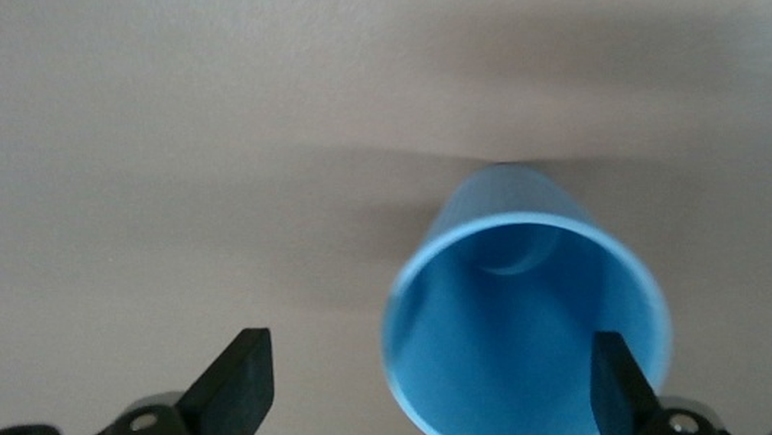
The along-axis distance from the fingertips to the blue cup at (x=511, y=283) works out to 9 cm.
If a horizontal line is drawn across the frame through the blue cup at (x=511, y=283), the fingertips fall below it.
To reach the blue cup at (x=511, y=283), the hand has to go right.
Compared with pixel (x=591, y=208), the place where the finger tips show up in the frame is lower.
